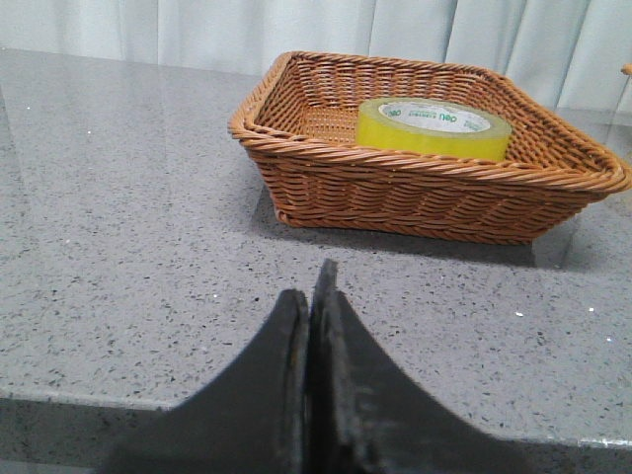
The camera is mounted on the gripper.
### How far does the camera sit from the spot at [59, 333]? Round it. Use a full sentence.
Measured from the camera, the spot at [59, 333] is 21 centimeters away.

### At what distance from the camera does the spot at [253, 83] appear? Round it. Use a full sentence.
The spot at [253, 83] has a depth from the camera of 70 centimeters.

### What distance separates the spot at [363, 261] from the camera? Round it. Use a full sentence.
The distance between the lens and the spot at [363, 261] is 29 centimeters.

### Distance of the spot at [612, 63] from the lens? Round it. Use a full sentence.
Looking through the camera, the spot at [612, 63] is about 73 centimeters away.

### Which of the spot at [240, 48] and the spot at [70, 363] is at the front, depth-wise? Use a full sentence.
For the spot at [240, 48] versus the spot at [70, 363], closer to the camera is the spot at [70, 363].

